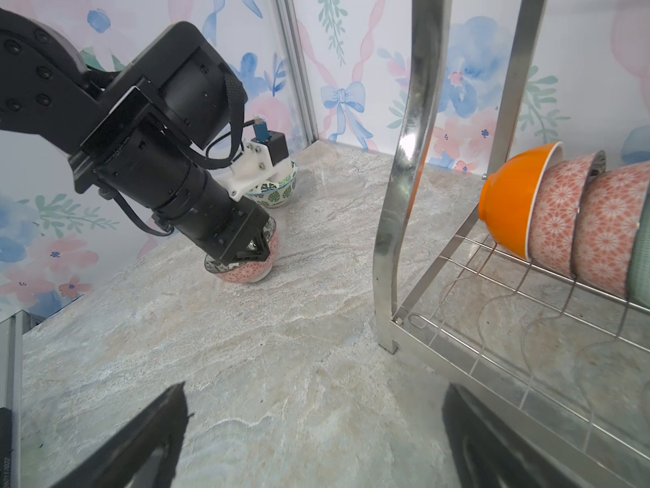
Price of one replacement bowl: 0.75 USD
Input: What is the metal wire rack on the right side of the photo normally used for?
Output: Holding and drying dishes
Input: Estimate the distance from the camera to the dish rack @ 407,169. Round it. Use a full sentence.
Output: From the look of it, the dish rack @ 407,169 is 0.20 m from the camera.
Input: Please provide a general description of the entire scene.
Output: A black robotic arm reaches over a pale, marbled surface towards patterned bowls on the left. On the right, a metal rack holds a row of bowls, including a bright orange one. The walls behind are decorated with pastel flowers and bows.
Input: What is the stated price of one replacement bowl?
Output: The stated price of one replacement bowl is 0.75 USD.
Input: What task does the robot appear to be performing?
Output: The robot appears to be handling bowls, probably to place them in the rack.
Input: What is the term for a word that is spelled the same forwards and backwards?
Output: A palindrome
